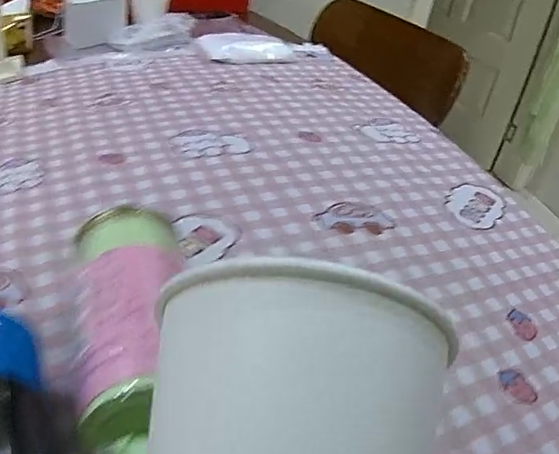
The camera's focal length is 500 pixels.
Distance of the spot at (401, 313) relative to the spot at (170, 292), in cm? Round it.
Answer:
4 cm.
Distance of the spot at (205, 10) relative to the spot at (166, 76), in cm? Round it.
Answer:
46 cm.
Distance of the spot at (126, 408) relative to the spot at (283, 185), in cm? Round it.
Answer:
29 cm.
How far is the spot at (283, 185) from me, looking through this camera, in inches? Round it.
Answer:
18 in.
